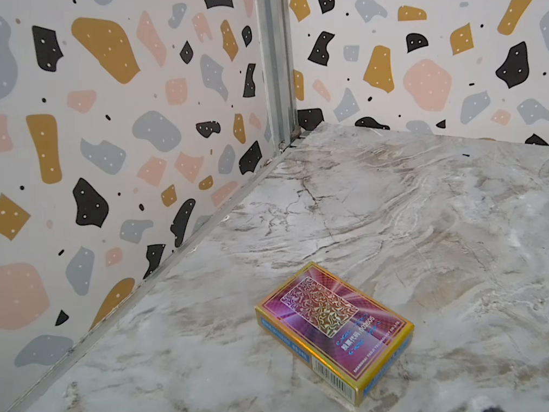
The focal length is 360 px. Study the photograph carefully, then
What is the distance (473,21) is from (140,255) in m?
0.436

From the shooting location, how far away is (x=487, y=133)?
0.455 metres

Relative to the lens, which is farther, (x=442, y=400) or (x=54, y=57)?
(x=54, y=57)

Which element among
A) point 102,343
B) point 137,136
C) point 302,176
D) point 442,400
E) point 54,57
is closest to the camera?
point 442,400

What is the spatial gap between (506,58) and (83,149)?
1.467ft

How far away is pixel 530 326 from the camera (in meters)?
0.231

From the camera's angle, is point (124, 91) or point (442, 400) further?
point (124, 91)

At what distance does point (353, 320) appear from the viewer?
0.758ft

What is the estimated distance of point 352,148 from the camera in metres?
0.474

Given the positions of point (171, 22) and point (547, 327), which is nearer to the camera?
point (547, 327)

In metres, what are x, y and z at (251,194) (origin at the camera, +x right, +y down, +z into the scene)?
(-0.025, -0.010, 0.412)

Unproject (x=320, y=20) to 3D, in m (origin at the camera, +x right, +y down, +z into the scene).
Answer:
(0.061, -0.226, 0.492)

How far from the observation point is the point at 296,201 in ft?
1.269

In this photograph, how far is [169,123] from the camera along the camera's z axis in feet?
1.302

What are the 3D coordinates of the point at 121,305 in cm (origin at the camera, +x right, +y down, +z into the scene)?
(-15.3, 9.5, 36.8)

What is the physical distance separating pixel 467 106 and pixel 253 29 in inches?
11.35

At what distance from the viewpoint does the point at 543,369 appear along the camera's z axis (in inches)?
8.18

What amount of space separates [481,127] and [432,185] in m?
0.138

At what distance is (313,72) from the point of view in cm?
53.2

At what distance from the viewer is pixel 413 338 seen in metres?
0.237

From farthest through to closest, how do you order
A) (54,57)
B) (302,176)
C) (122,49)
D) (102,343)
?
(302,176) > (122,49) > (54,57) > (102,343)

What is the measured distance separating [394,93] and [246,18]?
0.213 meters

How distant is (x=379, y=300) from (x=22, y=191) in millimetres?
281
